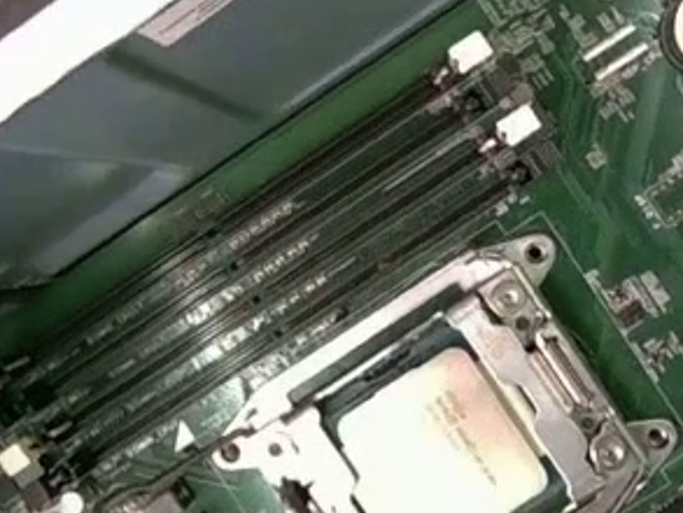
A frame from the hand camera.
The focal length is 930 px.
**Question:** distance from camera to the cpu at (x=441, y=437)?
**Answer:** 22.8 centimeters

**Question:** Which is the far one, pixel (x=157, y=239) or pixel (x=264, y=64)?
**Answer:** pixel (x=157, y=239)

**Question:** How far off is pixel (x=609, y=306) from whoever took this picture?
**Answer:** 23.0 centimeters

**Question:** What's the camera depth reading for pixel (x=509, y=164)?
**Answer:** 22.0 centimeters

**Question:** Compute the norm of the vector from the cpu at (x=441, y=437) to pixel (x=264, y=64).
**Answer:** 10.3 centimeters

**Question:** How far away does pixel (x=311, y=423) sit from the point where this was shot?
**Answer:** 23.2 centimeters

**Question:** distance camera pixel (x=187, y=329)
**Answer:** 24.1 centimeters

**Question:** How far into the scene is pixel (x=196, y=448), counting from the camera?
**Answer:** 24.4 centimeters

